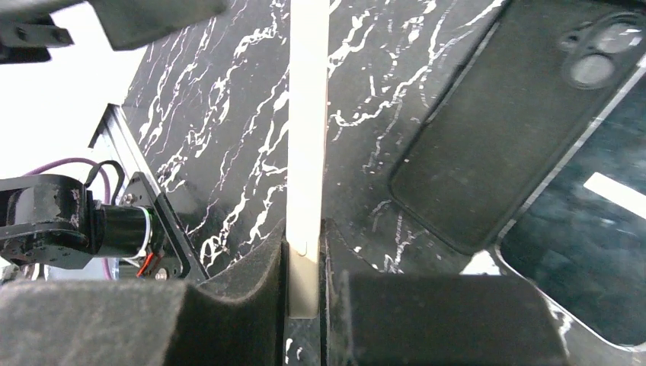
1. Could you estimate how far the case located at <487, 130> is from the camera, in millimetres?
191mm
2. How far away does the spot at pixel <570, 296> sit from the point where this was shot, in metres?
0.154m
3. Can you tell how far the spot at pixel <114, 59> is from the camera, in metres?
0.536m
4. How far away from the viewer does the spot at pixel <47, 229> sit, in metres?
0.297m
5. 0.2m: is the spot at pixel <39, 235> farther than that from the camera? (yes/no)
yes
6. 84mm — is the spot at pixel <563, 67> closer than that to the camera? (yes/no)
no
